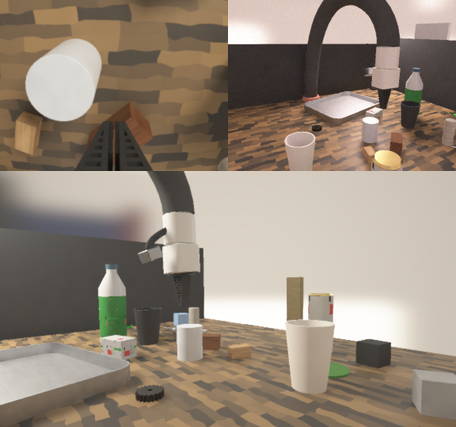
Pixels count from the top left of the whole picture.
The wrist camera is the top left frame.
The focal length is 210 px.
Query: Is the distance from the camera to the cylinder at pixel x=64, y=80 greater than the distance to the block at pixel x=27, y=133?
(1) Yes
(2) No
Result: 2
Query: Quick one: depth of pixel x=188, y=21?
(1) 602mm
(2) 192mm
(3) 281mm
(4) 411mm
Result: 2
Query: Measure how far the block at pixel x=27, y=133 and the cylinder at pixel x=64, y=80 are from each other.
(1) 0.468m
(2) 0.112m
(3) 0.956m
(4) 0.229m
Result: 2
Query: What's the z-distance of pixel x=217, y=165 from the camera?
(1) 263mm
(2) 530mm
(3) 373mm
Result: 1
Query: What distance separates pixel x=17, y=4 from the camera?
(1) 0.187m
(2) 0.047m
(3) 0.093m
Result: 1
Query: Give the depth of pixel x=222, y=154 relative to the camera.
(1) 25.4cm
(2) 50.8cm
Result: 1
